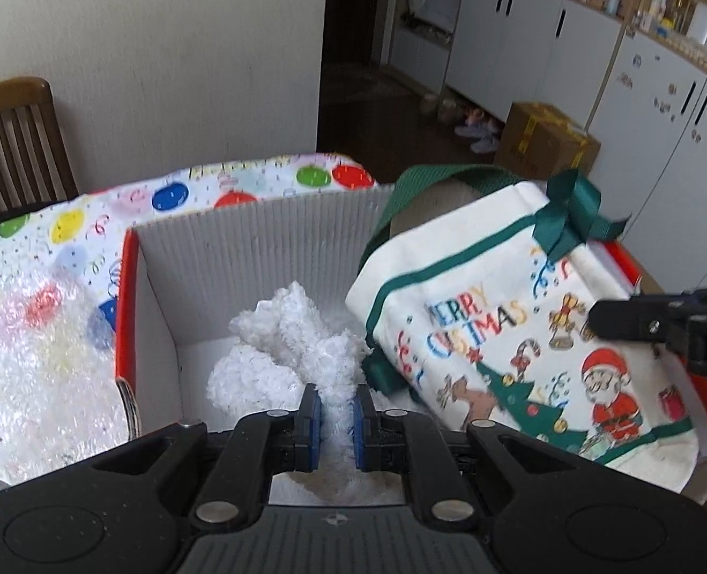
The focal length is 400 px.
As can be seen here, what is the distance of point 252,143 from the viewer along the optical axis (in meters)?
1.134

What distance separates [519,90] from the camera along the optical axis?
1738 mm

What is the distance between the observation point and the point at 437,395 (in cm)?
17.8

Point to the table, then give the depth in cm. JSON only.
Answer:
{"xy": [72, 231], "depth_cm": 31.6}

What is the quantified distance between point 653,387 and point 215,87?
43.77 inches

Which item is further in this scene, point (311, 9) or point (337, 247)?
point (311, 9)

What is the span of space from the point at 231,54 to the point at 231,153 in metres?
0.315

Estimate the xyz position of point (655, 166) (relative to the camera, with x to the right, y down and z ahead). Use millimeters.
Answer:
(1230, -495, 1233)

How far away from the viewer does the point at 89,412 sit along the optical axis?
0.213m

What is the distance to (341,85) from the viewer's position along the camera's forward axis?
2395mm

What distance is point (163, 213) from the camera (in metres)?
0.340

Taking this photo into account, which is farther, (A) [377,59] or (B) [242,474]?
(A) [377,59]

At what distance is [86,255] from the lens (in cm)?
29.8

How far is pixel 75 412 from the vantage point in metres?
0.210

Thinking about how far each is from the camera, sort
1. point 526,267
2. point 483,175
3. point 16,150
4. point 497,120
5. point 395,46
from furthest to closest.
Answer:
point 395,46, point 497,120, point 16,150, point 483,175, point 526,267

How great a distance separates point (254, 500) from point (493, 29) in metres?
2.292

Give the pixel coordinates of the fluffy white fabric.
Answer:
[281,364]

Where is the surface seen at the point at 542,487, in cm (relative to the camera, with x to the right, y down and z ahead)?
(3.5, 3.7, 6.2)

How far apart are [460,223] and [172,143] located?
104.4 centimetres

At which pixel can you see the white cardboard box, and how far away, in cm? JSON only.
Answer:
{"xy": [254, 241], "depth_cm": 21.1}
